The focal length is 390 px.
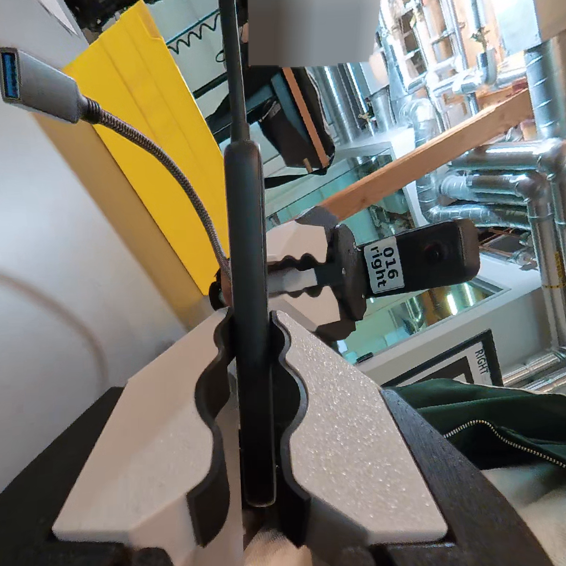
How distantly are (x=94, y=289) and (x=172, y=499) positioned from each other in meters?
0.193

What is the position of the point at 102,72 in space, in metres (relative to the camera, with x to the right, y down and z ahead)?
(-0.172, -0.193, 0.403)

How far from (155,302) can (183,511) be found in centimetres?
27.5

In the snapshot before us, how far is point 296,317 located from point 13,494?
6.61 inches

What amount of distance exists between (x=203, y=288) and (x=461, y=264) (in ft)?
1.028

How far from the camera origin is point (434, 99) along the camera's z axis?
4.187 meters

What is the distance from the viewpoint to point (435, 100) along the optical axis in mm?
4189

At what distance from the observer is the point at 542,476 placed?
338mm

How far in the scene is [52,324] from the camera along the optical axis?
171mm

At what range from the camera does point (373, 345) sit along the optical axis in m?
4.971

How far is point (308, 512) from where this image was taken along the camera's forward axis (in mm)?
65

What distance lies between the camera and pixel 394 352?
328.9cm

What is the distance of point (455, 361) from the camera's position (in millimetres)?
986

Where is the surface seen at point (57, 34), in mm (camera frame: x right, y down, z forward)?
(-258, -274, 489)

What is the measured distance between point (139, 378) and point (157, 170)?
0.386 meters

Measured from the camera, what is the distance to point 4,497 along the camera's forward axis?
6.1 centimetres

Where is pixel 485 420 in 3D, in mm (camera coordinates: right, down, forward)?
(196, 137, 377)
